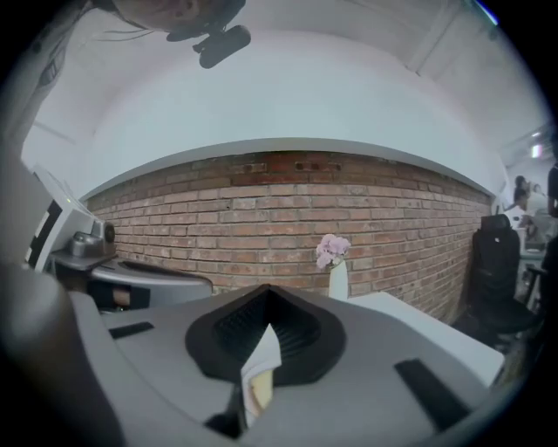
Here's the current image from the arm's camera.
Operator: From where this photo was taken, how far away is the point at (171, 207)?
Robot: Roughly 59.0 cm.
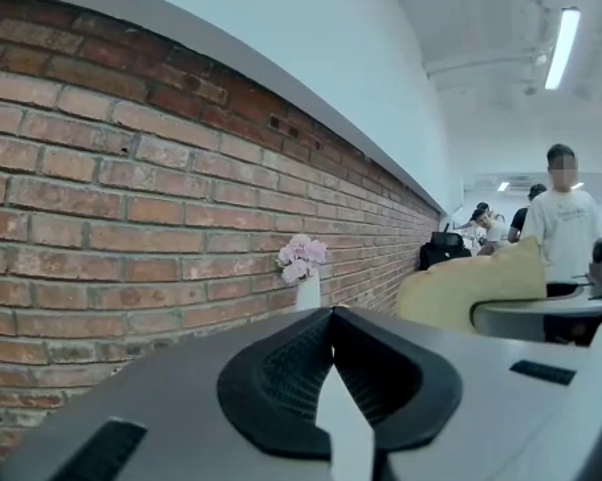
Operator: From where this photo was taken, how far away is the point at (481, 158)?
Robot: Roughly 237.3 cm.
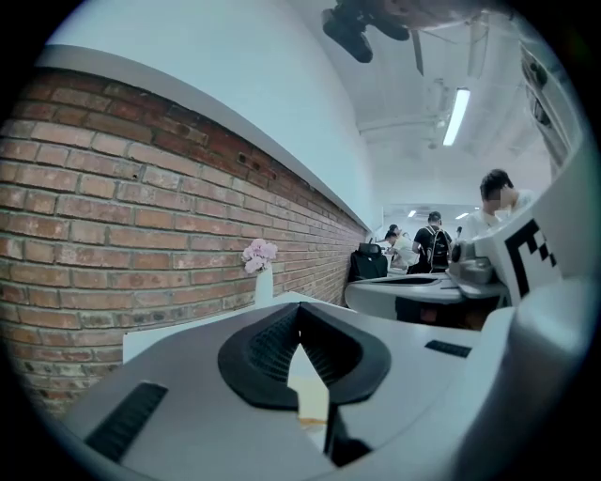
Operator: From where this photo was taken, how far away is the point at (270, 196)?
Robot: Roughly 65.5 cm.
